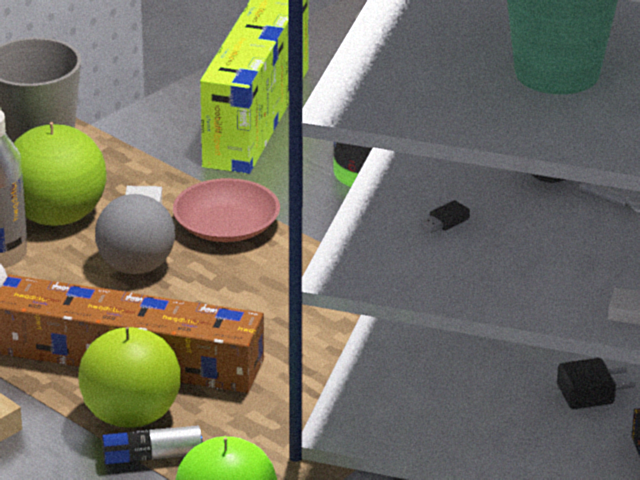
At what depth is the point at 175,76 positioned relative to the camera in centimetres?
382.4

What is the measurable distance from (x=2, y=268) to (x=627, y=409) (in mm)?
490

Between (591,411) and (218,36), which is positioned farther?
(218,36)

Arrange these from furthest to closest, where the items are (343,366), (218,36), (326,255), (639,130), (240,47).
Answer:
(218,36)
(240,47)
(343,366)
(326,255)
(639,130)

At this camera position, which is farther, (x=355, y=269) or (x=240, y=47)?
(x=240, y=47)

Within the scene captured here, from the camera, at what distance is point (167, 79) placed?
3.817m

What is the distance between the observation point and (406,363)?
1953 millimetres

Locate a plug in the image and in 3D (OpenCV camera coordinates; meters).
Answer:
(589, 383), at (0.197, 0.105, 1.899)

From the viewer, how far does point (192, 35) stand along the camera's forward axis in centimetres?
392.7

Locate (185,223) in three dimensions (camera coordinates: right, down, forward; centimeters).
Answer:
(-10.9, -1.3, 211.2)

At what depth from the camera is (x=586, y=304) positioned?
70.15 inches

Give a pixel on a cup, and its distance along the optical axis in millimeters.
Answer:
(38, 84), 2129 millimeters

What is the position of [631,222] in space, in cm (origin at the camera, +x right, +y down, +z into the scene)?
(22.4, -1.3, 186.8)

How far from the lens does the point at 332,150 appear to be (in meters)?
2.230

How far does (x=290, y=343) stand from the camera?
5.956 ft

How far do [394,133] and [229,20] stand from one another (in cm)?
228.4

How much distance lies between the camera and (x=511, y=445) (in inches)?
73.67

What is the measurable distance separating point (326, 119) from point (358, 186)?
0.191 metres

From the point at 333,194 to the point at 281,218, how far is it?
5.7 centimetres
